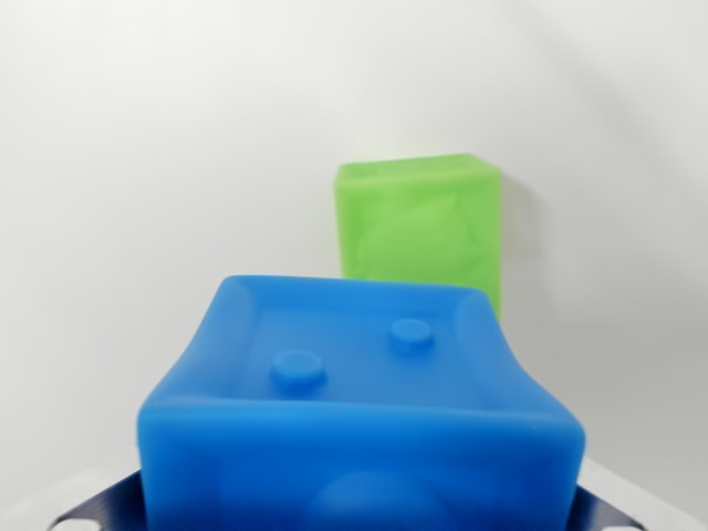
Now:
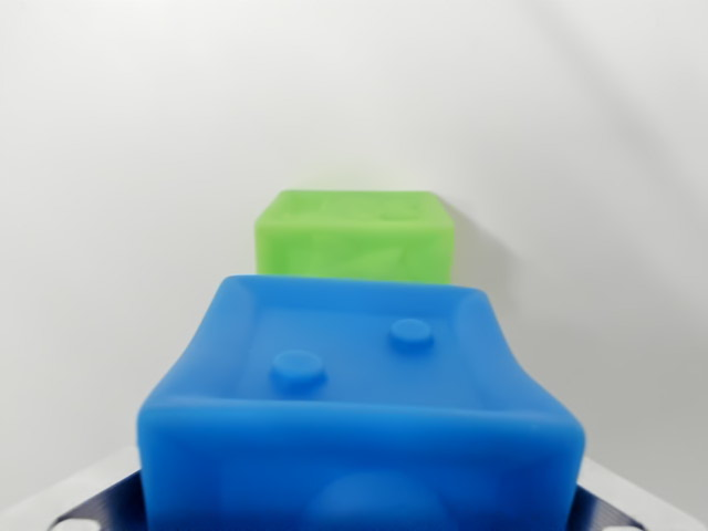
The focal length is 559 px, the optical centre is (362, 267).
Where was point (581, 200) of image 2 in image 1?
[602, 150]
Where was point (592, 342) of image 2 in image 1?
[622, 276]
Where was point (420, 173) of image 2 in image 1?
[460, 139]
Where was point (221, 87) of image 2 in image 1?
[285, 81]
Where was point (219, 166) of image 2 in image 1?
[287, 149]
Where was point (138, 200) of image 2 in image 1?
[220, 184]
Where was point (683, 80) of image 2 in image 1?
[682, 37]
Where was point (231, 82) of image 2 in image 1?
[293, 75]
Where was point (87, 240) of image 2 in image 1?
[179, 223]
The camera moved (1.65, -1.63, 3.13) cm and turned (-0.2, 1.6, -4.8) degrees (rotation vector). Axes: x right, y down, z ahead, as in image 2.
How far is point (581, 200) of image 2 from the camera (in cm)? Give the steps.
Same point in image 1: (602, 150)
Lens distortion: small
Corrected for the turn = (602, 150) rotated by (0.2, -1.6, 4.8) degrees = (593, 169)
Disparity in y = 169 - 200 = -31 px
Pixels from centre = 169 - 267 = -98 px
Depth = (focal length * move down - pixels from centre * move ahead) / disparity = (559 * (-1.63) - (-98) * 3.13) / (-31) = (-911.17 - (-306.74)) / (-31) = -604.43 / (-31) = 19.5 cm
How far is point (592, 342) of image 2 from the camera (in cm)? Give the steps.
Same point in image 1: (622, 276)
Lens distortion: small
Corrected for the turn = (622, 276) rotated by (0.2, -1.6, 4.8) degrees = (602, 295)
Disparity in y = 295 - 342 = -47 px
Pixels from centre = 295 - 267 = 28 px
Depth = (focal length * move down - pixels from centre * move ahead) / disparity = (559 * (-1.63) - 28 * 3.13) / (-47) = (-911.17 - 87.64) / (-47) = -998.81 / (-47) = 21.3 cm
